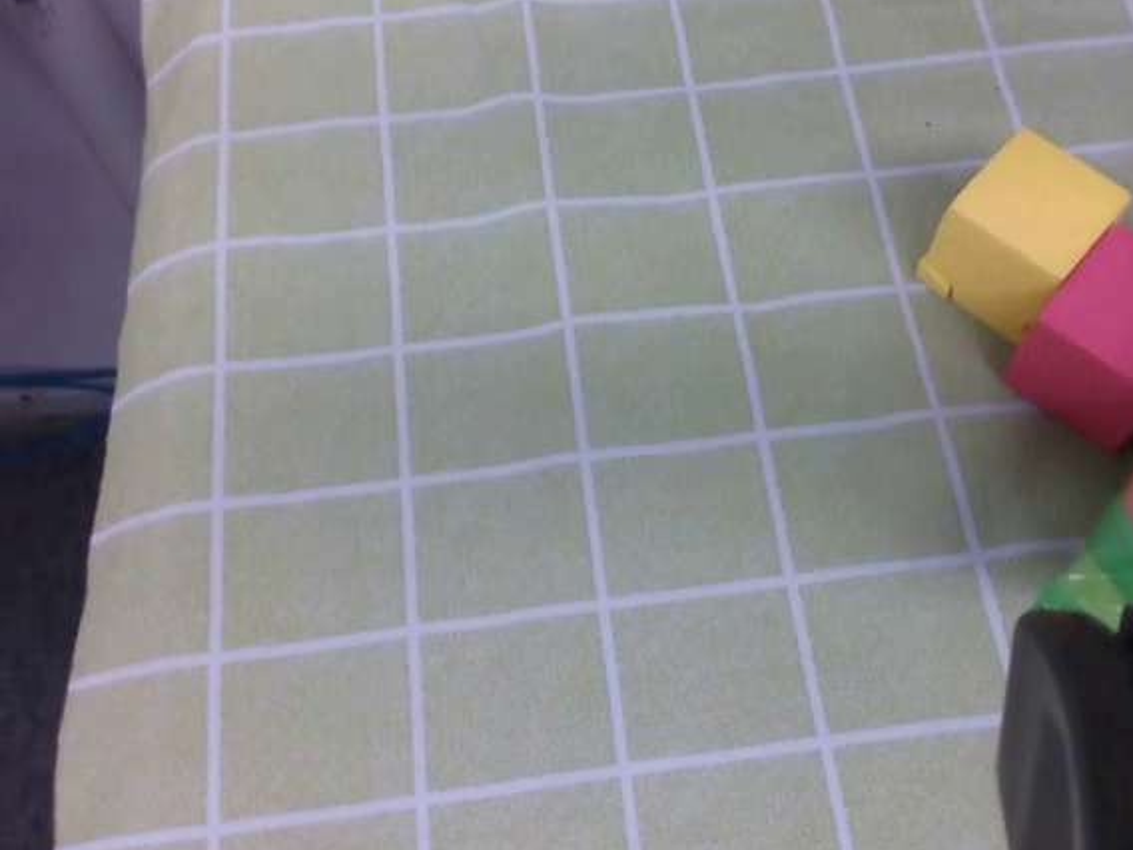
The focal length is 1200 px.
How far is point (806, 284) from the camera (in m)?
0.358
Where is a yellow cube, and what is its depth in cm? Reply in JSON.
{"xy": [1030, 216], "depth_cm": 32.4}
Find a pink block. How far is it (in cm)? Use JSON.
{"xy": [1132, 318], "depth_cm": 30.9}
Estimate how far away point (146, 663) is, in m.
0.308
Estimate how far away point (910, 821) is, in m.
0.292
